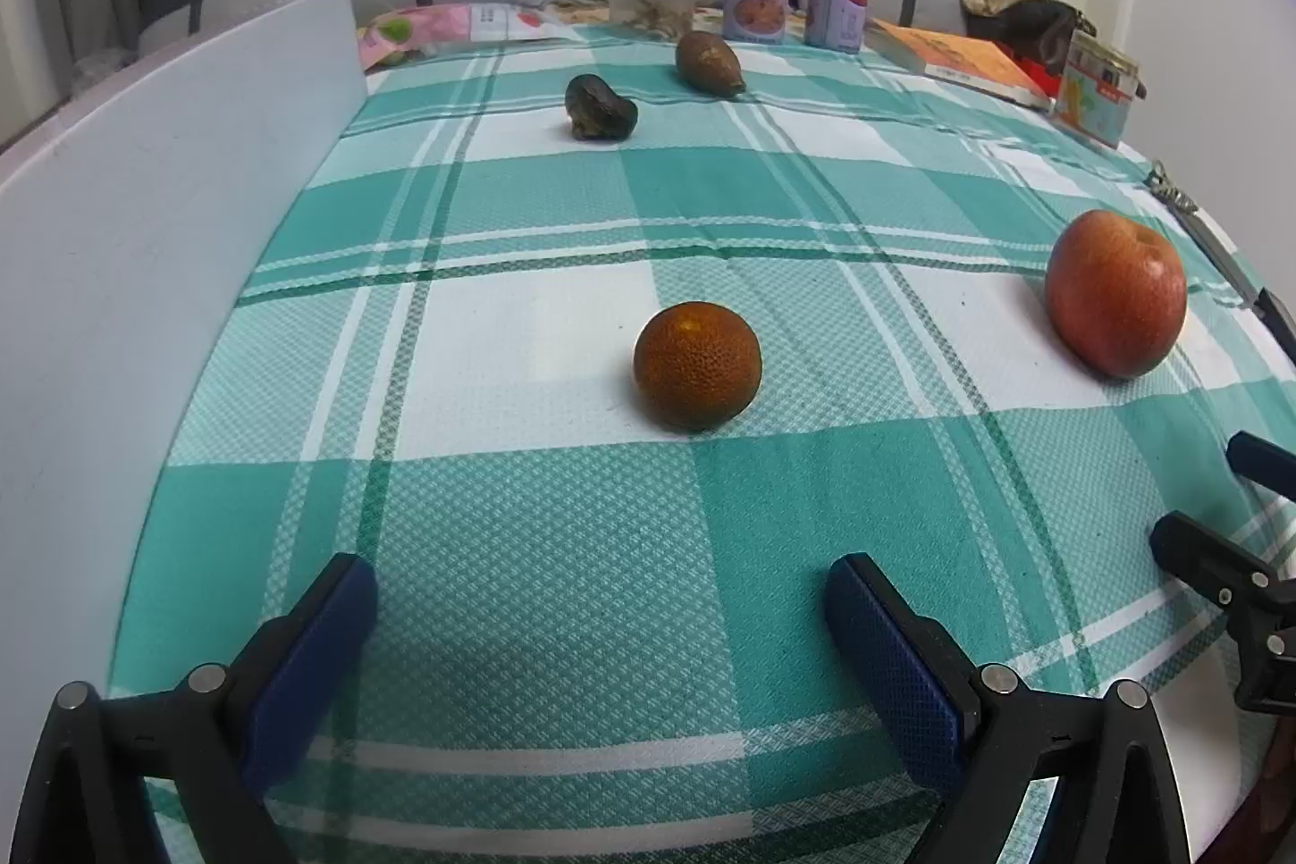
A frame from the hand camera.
<question>On the image's horizontal axis, does the brown oval fruit at (x=698, y=357) fall left or right of the orange book?</question>
<answer>left</answer>
<question>Would a person carrying the dark wrinkled fruit at (x=599, y=111) over to the orange book have to move it toward the right or the left side of the photo?</question>
<answer>right</answer>
<question>Does the brown oval fruit at (x=698, y=357) have to move farther from or closer to the camera to get to the orange book?</question>
<answer>farther</answer>
